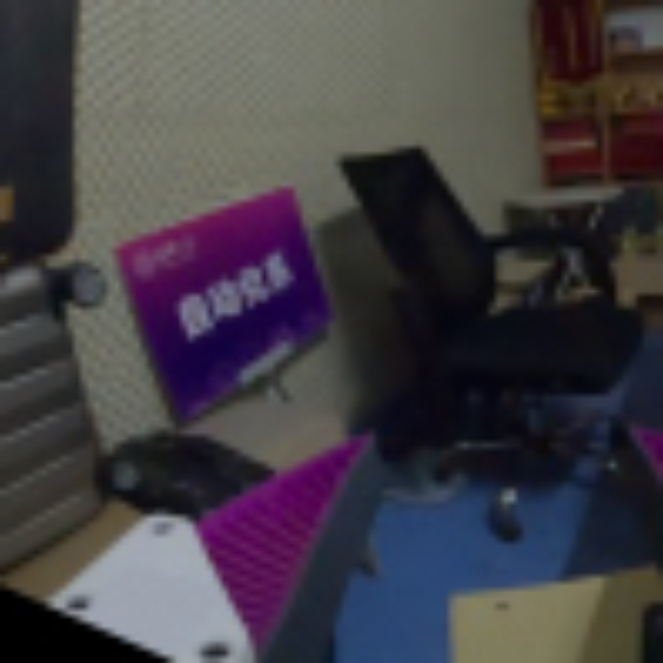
Point to the black office chair, then give the depth in feet. Write 'not visible' for anything that's not in the picture.
<458, 257>, 5 feet
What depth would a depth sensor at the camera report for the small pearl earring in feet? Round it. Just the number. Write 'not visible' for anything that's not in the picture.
not visible
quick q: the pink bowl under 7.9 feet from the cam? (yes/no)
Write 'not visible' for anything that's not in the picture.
not visible
Give a pixel on the purple screen, and its distance along the optical axis in feet. Write 'not visible' for anything that's not in the picture.
<231, 291>, 5 feet
How far into the scene is point <117, 103>, counting from the camera in feet? Round it. Just the number.
4
Determine whether point <304, 431> is located at a distance greater than 9 feet from the camera. (yes/no)
no
